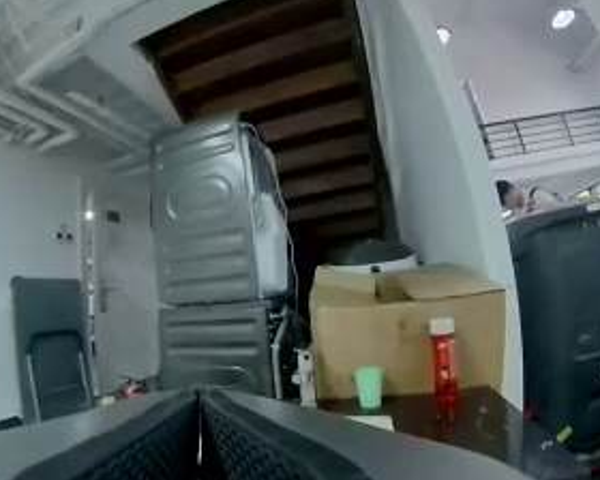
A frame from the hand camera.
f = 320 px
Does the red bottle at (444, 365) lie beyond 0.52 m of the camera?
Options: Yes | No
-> Yes
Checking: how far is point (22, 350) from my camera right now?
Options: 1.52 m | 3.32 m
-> 1.52 m
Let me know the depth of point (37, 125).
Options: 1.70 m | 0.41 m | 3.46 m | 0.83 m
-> 1.70 m
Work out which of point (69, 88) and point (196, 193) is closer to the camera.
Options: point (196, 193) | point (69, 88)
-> point (196, 193)
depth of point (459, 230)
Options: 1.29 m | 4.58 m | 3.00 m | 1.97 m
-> 1.29 m
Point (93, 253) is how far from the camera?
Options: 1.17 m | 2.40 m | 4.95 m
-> 2.40 m
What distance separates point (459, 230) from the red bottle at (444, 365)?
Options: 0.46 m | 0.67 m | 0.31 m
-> 0.67 m
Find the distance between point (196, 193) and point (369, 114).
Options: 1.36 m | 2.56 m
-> 1.36 m
